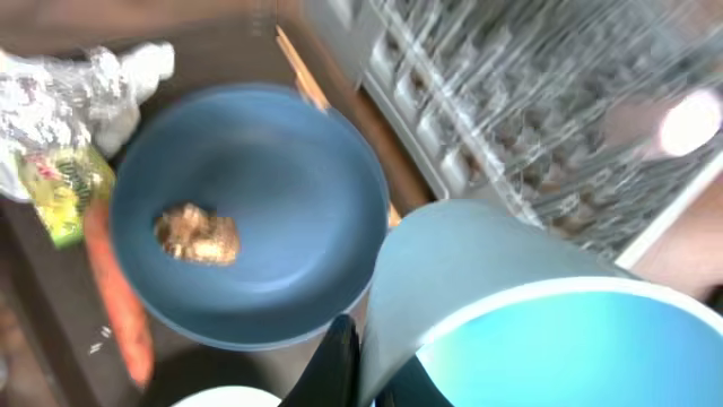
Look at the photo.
The estimated distance from the surface at column 268, row 105 to the surface at column 114, row 121 is 4.8 inches.
The estimated distance from the surface at column 181, row 263 to the surface at column 699, row 329 is 11.4 inches.
The estimated distance from the surface at column 203, row 167 to the surface at column 223, row 163 is 0.6 inches.
The surface at column 114, row 121 and the surface at column 699, row 329 differ in depth, and the closer of them is the surface at column 699, row 329.
